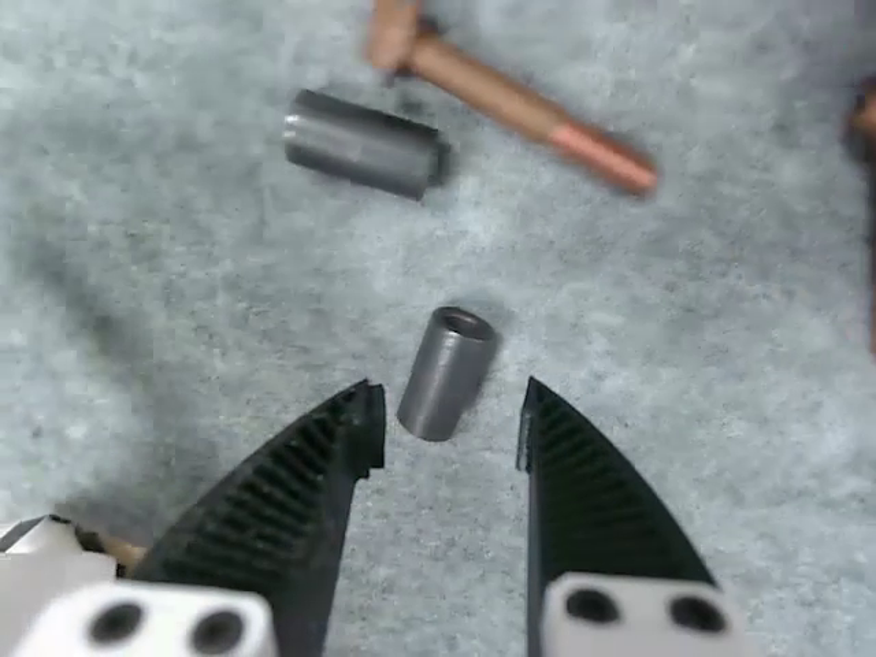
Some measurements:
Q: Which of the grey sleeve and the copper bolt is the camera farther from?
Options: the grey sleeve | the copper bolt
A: the grey sleeve
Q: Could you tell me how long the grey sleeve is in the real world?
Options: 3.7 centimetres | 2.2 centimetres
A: 3.7 centimetres
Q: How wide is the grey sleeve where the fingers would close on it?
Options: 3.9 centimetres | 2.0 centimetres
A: 2.0 centimetres
